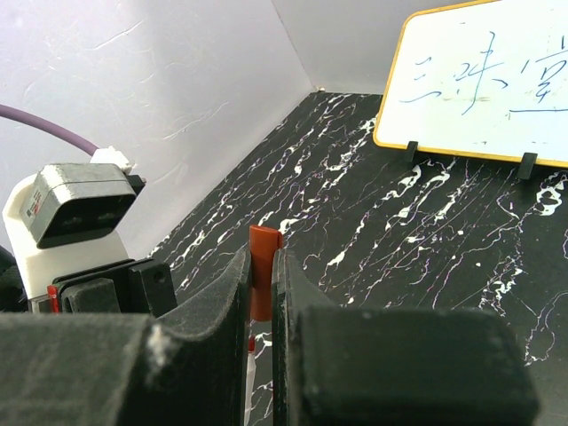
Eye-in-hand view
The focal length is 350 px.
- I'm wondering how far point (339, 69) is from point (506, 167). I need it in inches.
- 17.4 in
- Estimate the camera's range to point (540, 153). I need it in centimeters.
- 39.5 cm
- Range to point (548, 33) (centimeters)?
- 40.8 cm
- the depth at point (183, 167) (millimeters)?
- 734 mm
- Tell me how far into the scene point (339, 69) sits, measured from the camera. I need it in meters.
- 0.762 m
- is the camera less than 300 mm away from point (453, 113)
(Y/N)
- N
